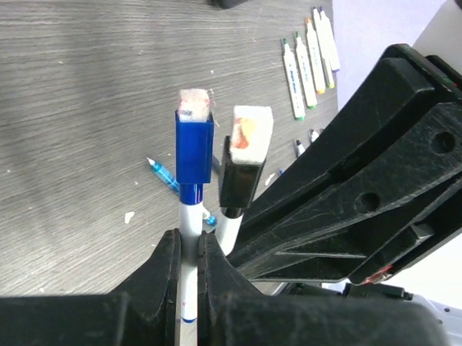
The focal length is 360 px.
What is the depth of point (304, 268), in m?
0.182
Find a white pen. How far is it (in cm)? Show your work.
Location: (302, 56)
Edge pixels: (297, 31), (312, 108)
Apparent span = √((312 − 297)² + (108 − 31)²) = 78 px
True span ≈ 11.1 cm
Depth = focal length × true span ÷ apparent span = 360 × 11.1 ÷ 78 = 51.2 cm
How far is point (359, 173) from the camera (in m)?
0.141
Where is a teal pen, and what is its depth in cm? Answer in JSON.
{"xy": [160, 171], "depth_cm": 29.4}
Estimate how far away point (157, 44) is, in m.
0.291
